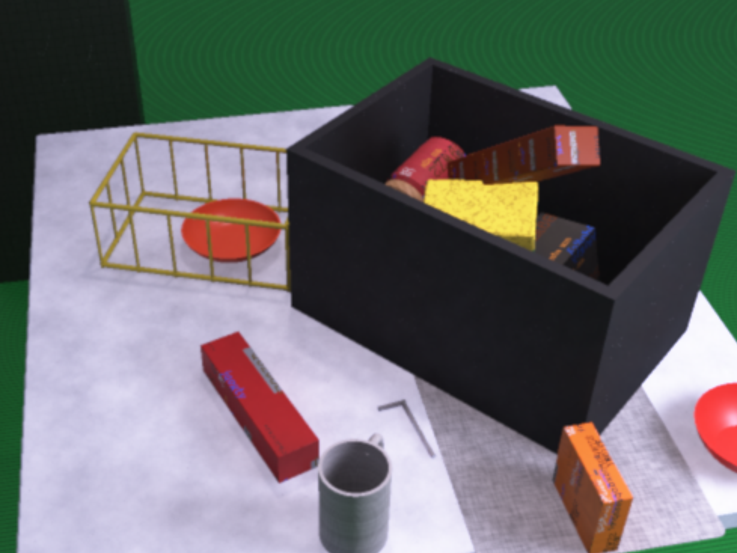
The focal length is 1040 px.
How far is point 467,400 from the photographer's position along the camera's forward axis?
110.5 centimetres

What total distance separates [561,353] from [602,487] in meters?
0.13

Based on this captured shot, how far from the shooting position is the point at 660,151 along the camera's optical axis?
1.10 m

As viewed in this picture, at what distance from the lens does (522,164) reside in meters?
1.02

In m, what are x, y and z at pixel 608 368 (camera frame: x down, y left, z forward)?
(0.087, -0.227, 0.991)

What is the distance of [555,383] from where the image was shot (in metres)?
1.01

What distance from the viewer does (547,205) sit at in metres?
1.23

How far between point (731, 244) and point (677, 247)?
171.6 centimetres

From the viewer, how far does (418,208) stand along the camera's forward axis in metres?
1.01

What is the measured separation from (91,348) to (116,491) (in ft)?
0.70

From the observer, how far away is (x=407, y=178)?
1142mm

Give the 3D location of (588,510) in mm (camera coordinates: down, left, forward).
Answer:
(213, -201, 951)

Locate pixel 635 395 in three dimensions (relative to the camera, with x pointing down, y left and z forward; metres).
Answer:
(0.129, -0.288, 1.128)

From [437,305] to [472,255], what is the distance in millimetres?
88

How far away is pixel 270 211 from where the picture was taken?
1.33 m

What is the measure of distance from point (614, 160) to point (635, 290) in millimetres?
236

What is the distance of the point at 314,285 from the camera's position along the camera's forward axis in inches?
46.23
